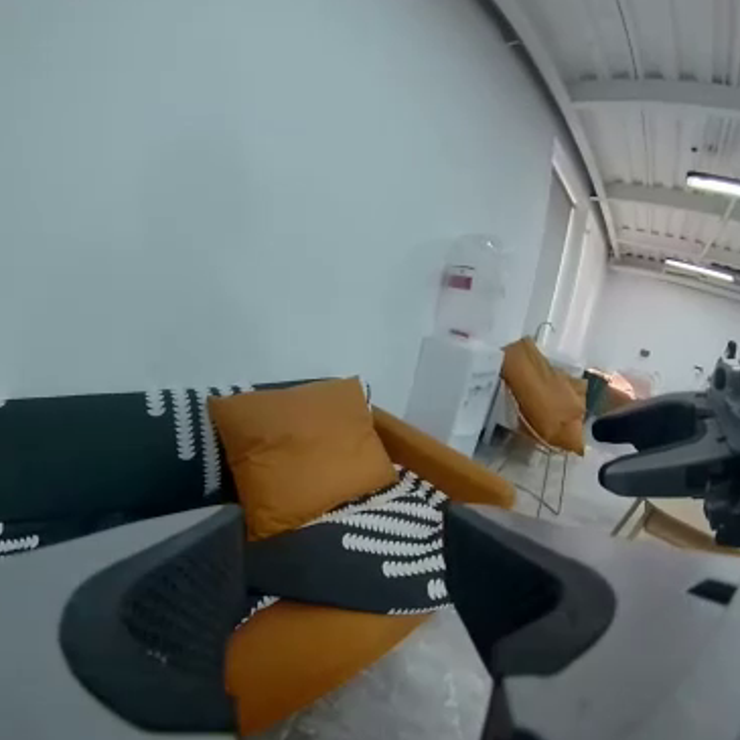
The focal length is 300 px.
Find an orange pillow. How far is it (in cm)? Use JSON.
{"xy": [305, 451], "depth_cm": 77.5}
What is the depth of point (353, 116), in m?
0.832
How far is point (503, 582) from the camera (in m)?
0.057
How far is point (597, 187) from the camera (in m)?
2.442
